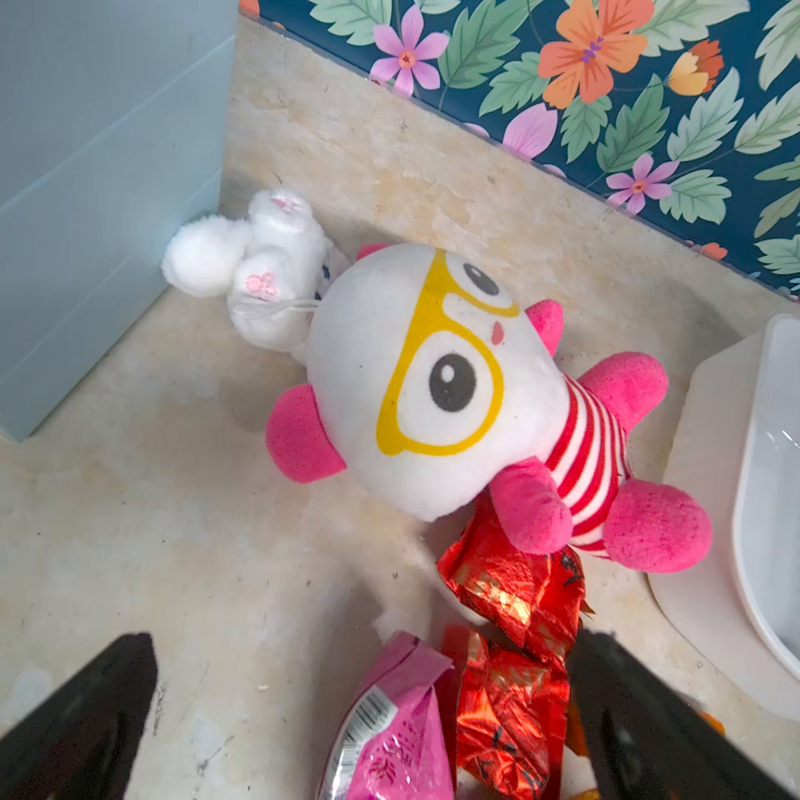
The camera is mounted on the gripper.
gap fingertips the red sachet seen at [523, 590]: 0.14m
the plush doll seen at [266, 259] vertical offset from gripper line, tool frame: Up 0.05m
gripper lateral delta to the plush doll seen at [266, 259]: Left 0.05m
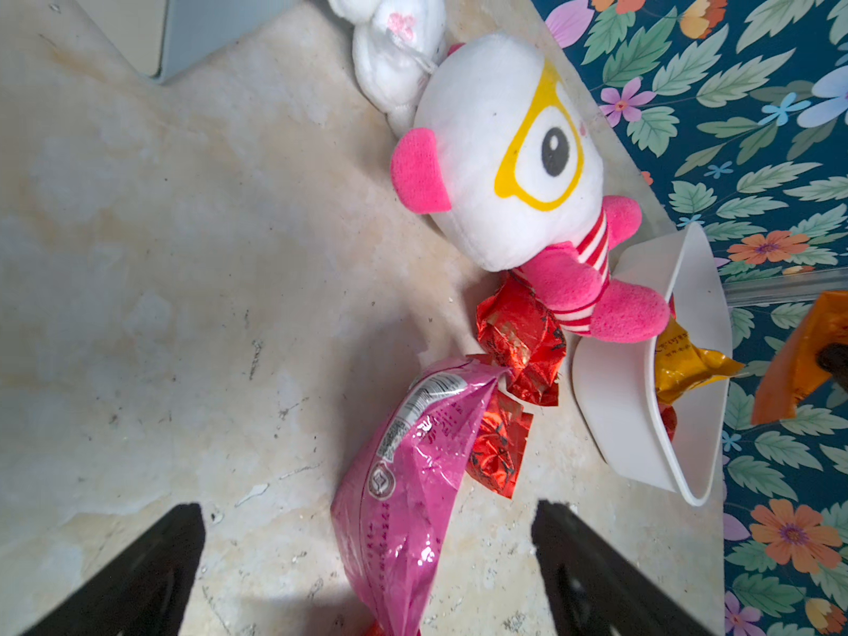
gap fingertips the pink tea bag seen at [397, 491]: 0.06m
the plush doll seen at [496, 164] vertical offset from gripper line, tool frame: Up 0.07m
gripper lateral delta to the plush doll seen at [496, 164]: Right 0.05m
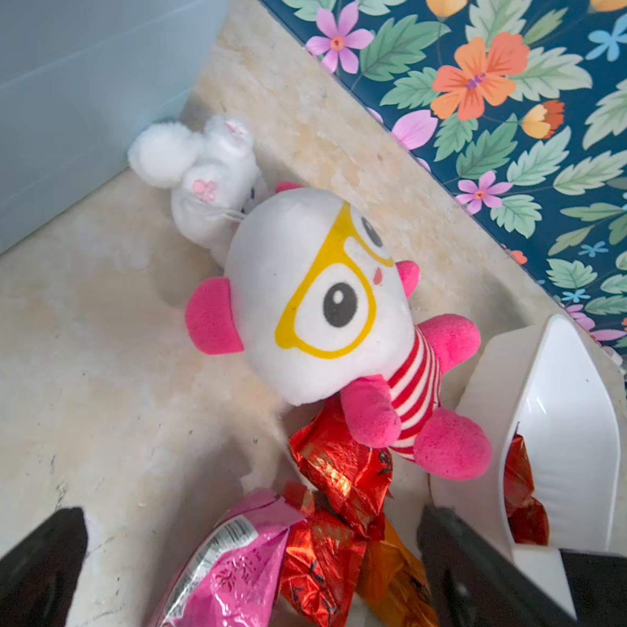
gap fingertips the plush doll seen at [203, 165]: 0.17m
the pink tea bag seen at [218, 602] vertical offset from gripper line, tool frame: Down 0.10m
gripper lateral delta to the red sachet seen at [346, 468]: Right 0.05m
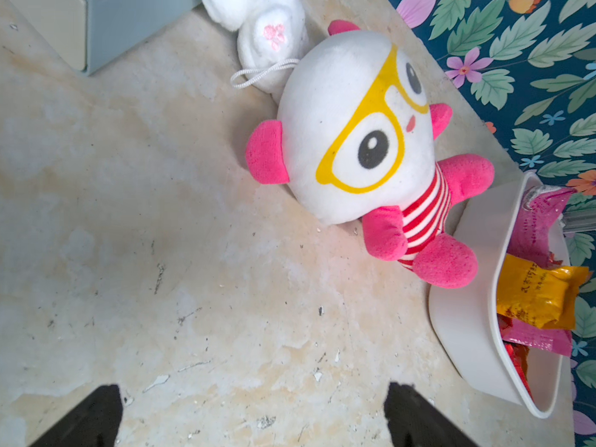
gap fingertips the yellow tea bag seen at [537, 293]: 0.28m
